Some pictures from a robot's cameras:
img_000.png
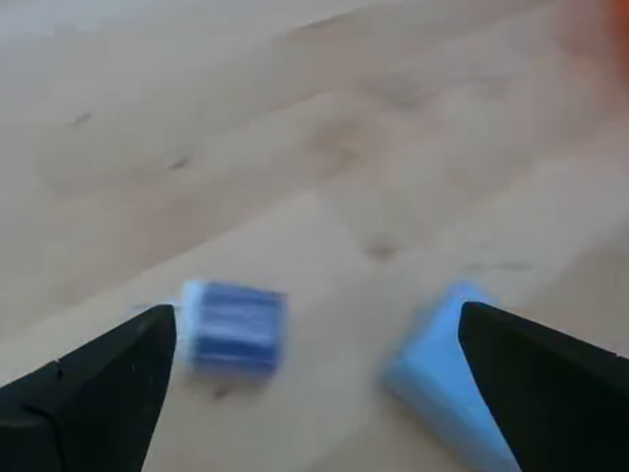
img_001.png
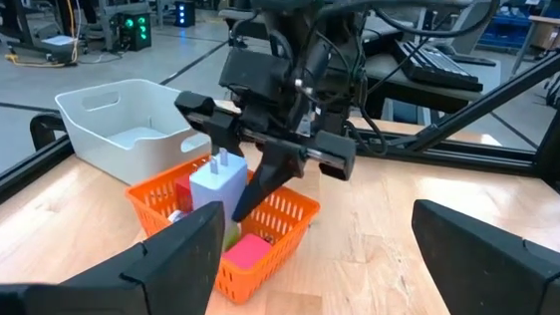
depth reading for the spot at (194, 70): 382 centimetres
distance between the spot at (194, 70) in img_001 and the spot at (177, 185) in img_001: 376 centimetres
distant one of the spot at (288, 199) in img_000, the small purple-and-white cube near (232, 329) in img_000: the spot at (288, 199) in img_000
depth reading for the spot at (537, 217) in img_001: 42 centimetres
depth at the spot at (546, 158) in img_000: 25 centimetres
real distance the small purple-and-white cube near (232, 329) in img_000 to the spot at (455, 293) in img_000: 8 centimetres
